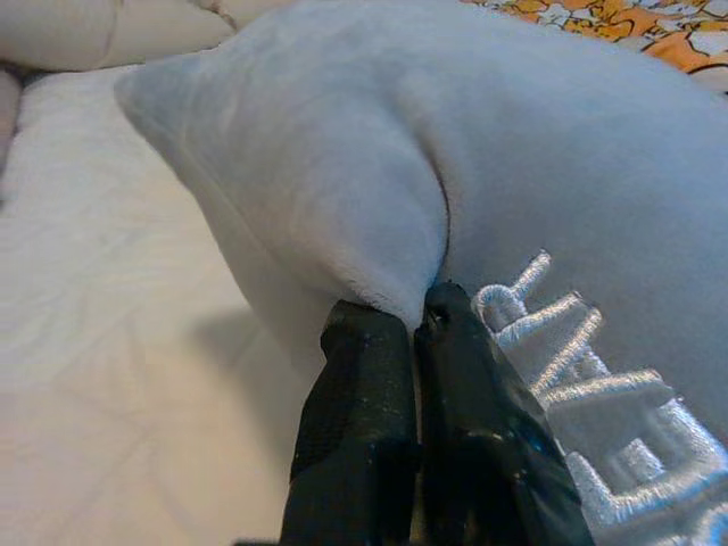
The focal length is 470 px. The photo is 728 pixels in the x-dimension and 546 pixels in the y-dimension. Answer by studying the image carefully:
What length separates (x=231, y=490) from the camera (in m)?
0.28

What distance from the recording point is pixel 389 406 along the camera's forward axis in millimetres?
62

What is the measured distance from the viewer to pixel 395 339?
2.86 inches

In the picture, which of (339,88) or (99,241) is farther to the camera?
(99,241)

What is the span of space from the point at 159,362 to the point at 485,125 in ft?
1.07

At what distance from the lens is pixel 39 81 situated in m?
0.93

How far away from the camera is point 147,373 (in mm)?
350

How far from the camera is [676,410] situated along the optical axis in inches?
3.09

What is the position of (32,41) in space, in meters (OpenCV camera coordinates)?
(-0.643, -0.449, 0.885)

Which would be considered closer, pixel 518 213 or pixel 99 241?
pixel 518 213

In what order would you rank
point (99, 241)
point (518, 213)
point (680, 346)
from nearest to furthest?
point (680, 346), point (518, 213), point (99, 241)

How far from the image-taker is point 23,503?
28.0cm

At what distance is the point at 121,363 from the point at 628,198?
36.9 cm

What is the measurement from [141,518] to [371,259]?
0.27 metres

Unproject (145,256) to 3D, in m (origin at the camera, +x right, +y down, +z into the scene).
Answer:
(-0.225, -0.019, 0.468)

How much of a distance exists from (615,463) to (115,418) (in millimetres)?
333

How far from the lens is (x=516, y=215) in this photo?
105mm

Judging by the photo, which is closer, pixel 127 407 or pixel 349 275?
pixel 349 275

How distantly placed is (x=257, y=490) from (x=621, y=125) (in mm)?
266

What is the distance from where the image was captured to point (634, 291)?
89mm

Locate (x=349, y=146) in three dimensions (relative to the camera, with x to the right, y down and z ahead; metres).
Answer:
(-0.004, -0.029, 0.106)

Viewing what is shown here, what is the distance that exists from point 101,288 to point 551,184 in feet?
1.44

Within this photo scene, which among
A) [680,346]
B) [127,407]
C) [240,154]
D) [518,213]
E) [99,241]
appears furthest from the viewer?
[99,241]
